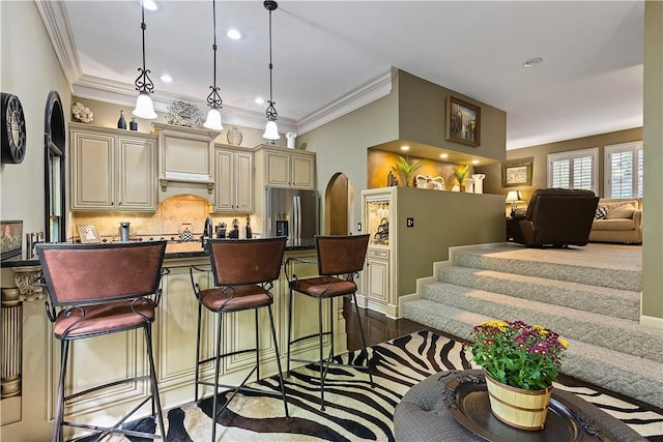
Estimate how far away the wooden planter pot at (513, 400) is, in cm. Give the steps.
Opposite edges: (484, 376), (551, 392)
Physical size ≈ 23.7 cm
Size in the image = √((551 − 484)² + (392 − 376)²) = 69 px
Focal length ≈ 300 px
Depth = focal length × physical size / size in the image = 300 × 23.7 / 69 = 103.0 cm
